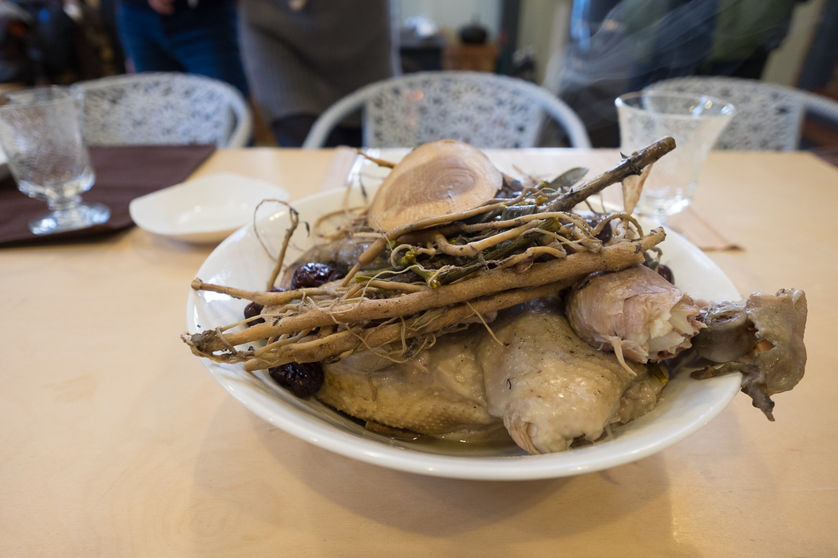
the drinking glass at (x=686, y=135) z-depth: 43.6 cm.
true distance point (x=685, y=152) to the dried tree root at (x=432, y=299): 29.7 cm.
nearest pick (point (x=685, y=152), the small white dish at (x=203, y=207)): Point (x=685, y=152).
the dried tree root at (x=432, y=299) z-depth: 26.3 cm.
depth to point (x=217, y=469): 29.3 cm.
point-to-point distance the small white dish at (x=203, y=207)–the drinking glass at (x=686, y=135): 43.9 cm.
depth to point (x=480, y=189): 30.8 cm.
